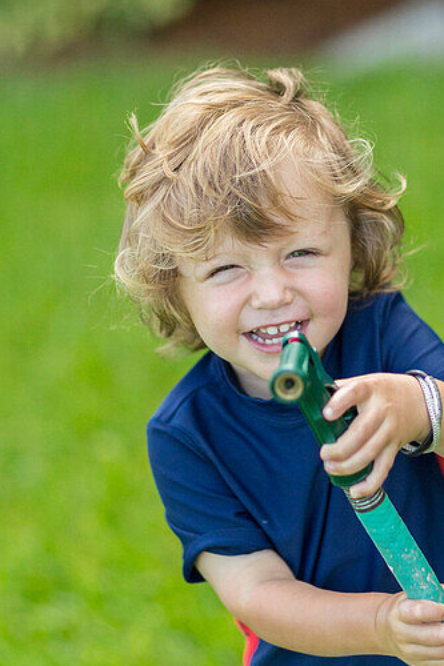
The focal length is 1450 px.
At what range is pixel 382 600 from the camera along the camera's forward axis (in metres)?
1.23

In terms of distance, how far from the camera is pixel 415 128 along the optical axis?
4.81m

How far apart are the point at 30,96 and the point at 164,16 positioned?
4.60ft

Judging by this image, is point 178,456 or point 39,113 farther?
point 39,113

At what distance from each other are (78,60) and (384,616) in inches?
270

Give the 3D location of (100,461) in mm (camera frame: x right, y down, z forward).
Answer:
(-275, 292, 3344)

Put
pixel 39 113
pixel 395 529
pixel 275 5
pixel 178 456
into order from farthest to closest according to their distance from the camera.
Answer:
1. pixel 275 5
2. pixel 39 113
3. pixel 178 456
4. pixel 395 529

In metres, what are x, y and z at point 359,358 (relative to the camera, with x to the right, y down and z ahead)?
(0.13, 0.02, 1.37)

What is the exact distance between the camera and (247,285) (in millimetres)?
1245

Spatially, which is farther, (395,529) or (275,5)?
(275,5)

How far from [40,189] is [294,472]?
163 inches

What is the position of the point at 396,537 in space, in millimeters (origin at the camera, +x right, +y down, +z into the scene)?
(139, 163, 1154)

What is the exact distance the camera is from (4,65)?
7.98 metres

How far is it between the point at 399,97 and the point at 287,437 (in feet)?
13.3

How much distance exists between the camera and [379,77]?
18.6 ft

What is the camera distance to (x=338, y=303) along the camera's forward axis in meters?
1.26

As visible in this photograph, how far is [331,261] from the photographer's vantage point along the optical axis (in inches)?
49.7

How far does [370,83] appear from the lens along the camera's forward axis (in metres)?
5.63

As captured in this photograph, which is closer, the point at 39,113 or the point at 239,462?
the point at 239,462

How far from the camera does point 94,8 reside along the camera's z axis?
7.96 meters

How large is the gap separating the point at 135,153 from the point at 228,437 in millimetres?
279

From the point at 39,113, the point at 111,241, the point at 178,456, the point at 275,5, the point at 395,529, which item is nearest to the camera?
the point at 395,529

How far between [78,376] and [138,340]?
0.76ft
